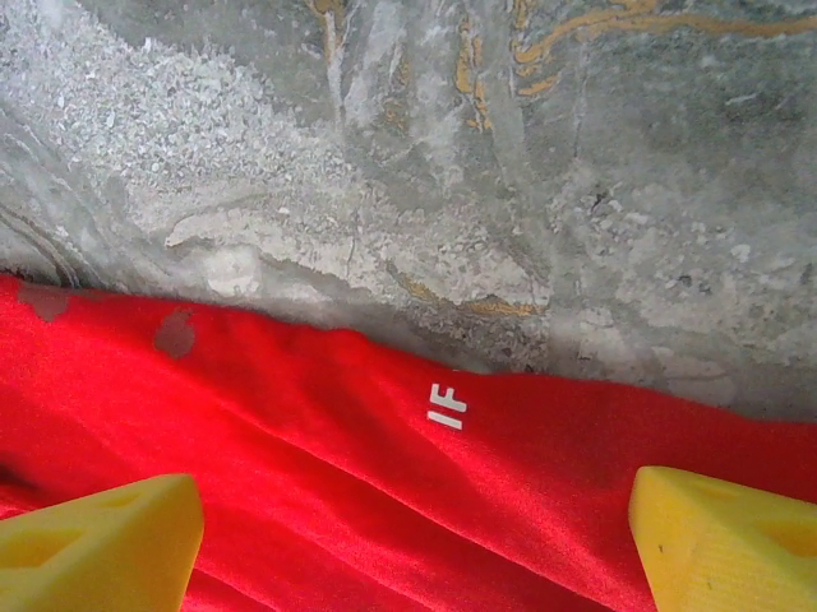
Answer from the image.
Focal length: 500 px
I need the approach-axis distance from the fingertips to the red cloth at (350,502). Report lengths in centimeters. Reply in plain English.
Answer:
Depth-wise, along the approach, the red cloth at (350,502) lies in front of the fingers by 3.2 cm.
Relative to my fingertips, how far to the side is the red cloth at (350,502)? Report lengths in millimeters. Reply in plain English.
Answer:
To line the gripper up with the red cloth at (350,502), it needs to move 17 mm left.
